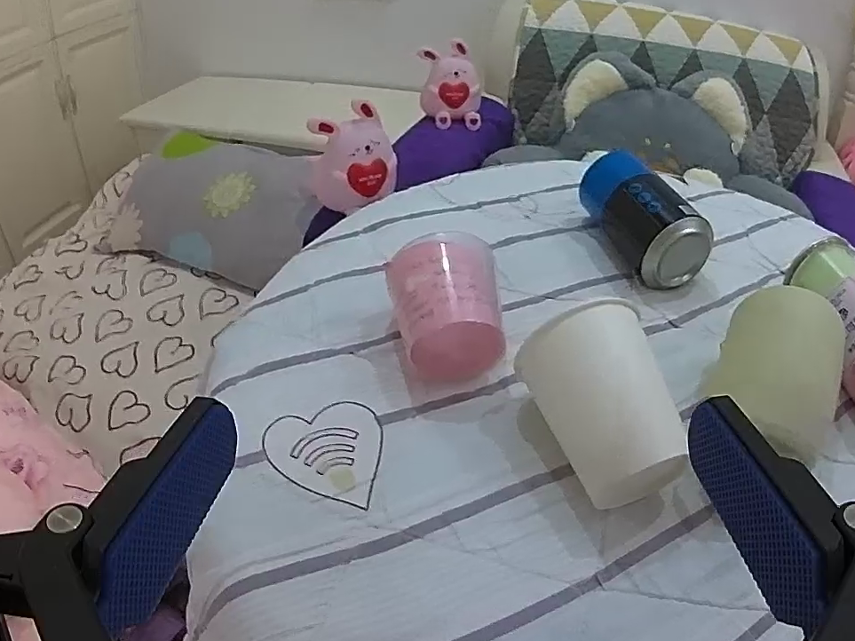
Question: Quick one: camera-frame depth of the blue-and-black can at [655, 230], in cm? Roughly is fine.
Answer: It's about 36 cm away.

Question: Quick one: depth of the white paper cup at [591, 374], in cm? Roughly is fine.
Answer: It's about 24 cm away.

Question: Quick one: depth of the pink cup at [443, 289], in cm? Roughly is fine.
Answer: It's about 30 cm away.

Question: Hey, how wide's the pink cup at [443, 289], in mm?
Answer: I'd estimate 58 mm.

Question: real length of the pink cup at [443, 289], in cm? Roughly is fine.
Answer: That's around 9 cm.

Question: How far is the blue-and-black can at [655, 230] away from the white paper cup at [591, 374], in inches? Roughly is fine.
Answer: Somewhere around 6 in.

